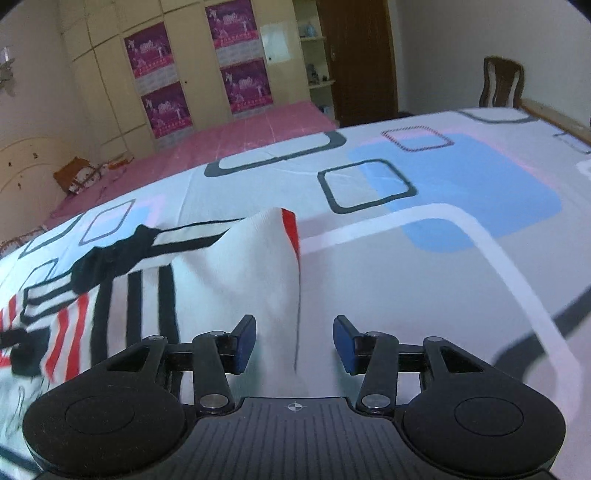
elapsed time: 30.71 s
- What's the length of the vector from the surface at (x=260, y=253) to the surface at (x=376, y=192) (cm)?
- 15.6 cm.
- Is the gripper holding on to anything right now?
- No, its jaws are open and nothing is between them.
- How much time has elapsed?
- 30.71 s
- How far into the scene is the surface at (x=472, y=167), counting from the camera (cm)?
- 31.4 cm.
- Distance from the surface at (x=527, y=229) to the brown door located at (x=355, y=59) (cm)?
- 309.9 cm.
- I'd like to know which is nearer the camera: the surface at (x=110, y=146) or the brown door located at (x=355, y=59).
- The surface at (x=110, y=146).
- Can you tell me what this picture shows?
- A black gripper with blue-tipped fingers is over a bed with a patterned cover, where a white garment with black and red stripes lies, with another pink-covered surface, cream cabinets, a brown door and a wooden chair behind.
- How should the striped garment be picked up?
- Pinch a raised fold of the fabric gently and lift slowly so it doesn't snag or drag the bedding.
